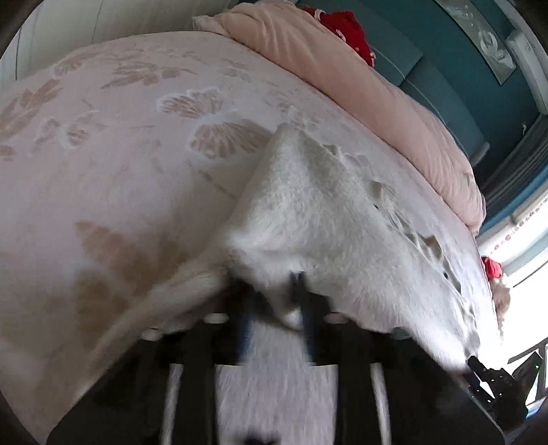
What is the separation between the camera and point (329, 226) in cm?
16.5

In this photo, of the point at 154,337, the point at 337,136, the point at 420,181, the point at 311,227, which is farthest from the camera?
the point at 420,181

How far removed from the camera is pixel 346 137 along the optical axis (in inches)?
14.93

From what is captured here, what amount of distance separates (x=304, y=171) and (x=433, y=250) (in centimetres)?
30.2

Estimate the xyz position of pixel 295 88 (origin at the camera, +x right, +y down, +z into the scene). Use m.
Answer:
(0.048, -0.302, 0.414)

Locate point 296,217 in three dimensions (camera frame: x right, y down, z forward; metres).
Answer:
(0.016, -0.004, 0.154)

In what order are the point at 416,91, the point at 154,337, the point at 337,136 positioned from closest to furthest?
the point at 154,337, the point at 337,136, the point at 416,91

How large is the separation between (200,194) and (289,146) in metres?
0.109

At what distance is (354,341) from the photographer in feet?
0.201

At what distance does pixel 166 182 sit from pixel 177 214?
0.026 meters

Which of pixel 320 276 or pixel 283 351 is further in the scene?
pixel 320 276

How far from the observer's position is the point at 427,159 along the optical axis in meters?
0.641

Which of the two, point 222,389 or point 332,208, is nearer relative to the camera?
point 222,389

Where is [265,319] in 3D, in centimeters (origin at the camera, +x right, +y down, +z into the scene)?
(-0.5, 5.7, 11.8)

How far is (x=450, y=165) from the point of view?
2.346ft

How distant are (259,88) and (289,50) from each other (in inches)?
12.64

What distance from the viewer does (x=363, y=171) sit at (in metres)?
0.324

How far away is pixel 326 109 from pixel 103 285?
1.630ft

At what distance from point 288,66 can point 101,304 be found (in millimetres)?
656

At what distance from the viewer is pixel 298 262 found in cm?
13.4

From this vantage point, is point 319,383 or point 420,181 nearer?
point 319,383

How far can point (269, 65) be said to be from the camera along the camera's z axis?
17.36 inches

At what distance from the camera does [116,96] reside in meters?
0.142
